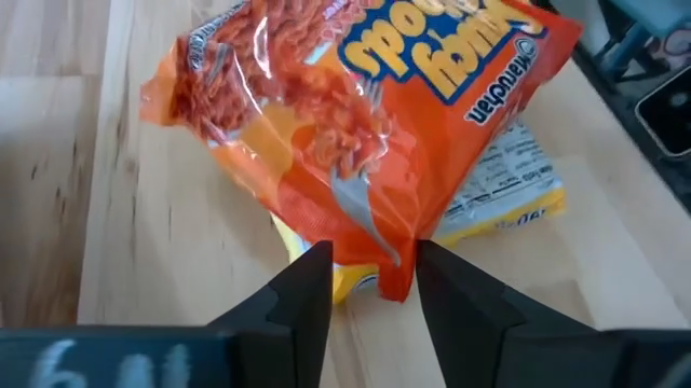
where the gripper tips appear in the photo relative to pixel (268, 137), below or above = Below.
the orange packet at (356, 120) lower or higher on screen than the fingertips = Higher.
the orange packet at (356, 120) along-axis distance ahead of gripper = 0.012 m.
